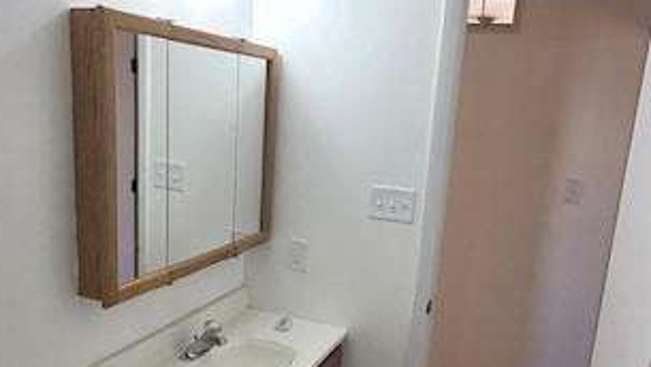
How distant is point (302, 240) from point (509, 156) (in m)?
1.30

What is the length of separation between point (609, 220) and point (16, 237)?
2.60 metres

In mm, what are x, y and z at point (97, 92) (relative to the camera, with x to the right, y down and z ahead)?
(-582, -224, 1349)

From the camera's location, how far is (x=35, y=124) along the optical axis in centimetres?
129

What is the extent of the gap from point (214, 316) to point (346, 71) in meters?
1.09

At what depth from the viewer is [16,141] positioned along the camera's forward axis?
125cm

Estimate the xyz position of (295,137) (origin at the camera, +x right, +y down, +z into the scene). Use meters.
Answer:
(-0.13, -0.18, 2.17)

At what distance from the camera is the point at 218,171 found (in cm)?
193

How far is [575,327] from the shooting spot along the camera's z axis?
2782 mm

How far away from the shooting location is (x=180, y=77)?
1.69 m

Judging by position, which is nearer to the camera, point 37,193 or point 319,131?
point 37,193

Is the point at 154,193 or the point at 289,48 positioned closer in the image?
the point at 154,193

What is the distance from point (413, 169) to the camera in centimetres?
201

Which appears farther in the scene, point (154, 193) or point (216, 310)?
point (216, 310)

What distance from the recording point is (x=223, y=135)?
1936 mm

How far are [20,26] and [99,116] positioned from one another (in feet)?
0.84

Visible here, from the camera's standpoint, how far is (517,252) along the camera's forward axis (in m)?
2.87

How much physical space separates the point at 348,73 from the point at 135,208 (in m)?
0.97

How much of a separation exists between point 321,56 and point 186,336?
1176mm

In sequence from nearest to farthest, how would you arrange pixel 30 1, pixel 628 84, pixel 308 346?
pixel 30 1, pixel 308 346, pixel 628 84

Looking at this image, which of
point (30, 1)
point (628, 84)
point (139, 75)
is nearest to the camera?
point (30, 1)

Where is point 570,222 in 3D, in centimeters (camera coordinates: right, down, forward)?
(125, 22, 276)

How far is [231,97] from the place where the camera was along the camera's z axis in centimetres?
194
